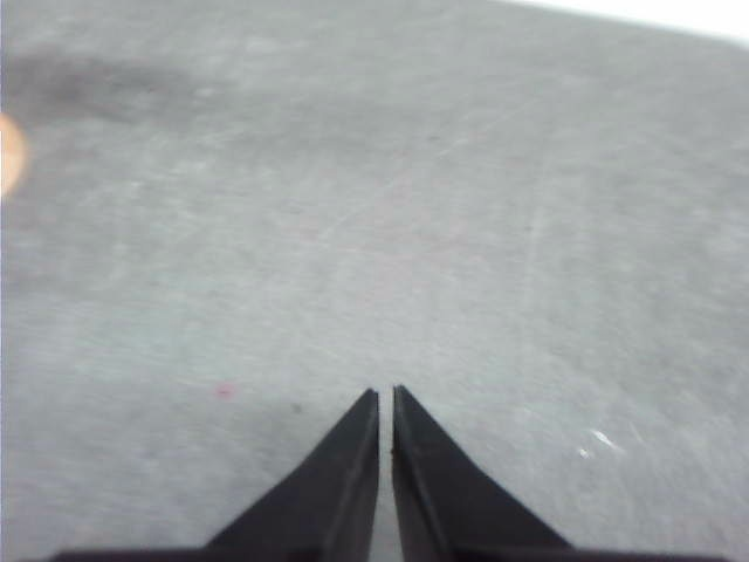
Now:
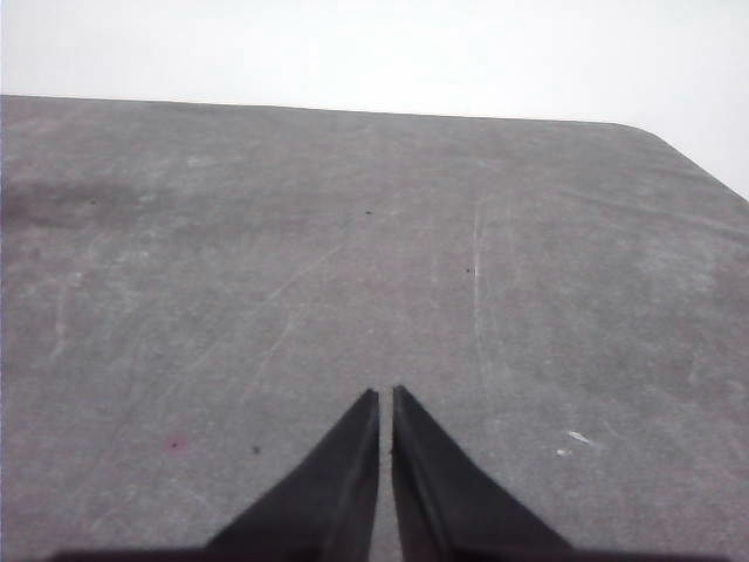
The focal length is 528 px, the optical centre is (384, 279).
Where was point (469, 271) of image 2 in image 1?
[528, 228]
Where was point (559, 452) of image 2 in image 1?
[582, 452]
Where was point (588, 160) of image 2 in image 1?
[687, 92]
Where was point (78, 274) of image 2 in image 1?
[135, 184]
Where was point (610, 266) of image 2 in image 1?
[680, 241]
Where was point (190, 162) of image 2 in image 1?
[249, 46]
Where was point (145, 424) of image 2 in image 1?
[198, 366]
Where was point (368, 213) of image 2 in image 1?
[431, 139]
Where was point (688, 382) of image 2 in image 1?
[727, 393]
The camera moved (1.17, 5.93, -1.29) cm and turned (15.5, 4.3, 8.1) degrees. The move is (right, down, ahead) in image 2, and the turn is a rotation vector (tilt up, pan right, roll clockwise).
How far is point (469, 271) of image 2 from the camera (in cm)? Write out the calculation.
Same point in image 1: (528, 228)
Lens distortion: small
With the camera's turn undone = (528, 228) rotated by (-15.5, -4.3, -8.1) degrees = (488, 354)
Shift in y = 354 - 271 = 83 px
Pixels from centre = 354 - 279 = 75 px
Depth = (focal length * move down - pixels from centre * move ahead) / shift = (528 * 5.93 - 75 * (-1.29)) / 83 = (3131.04 - (-96.75)) / 83 = 3227.79 / 83 = 38.9 cm
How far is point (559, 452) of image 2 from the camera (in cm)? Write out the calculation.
Same point in image 1: (582, 452)
Lens distortion: small
With the camera's turn undone = (582, 452) rotated by (-15.5, -4.3, -8.1) degrees = (595, 590)
Shift in y = 590 - 452 = 138 px
Pixels from centre = 590 - 279 = 311 px
Depth = (focal length * move down - pixels from centre * move ahead) / shift = (528 * 5.93 - 311 * (-1.29)) / 138 = (3131.04 - (-401.19)) / 138 = 3532.23 / 138 = 25.6 cm
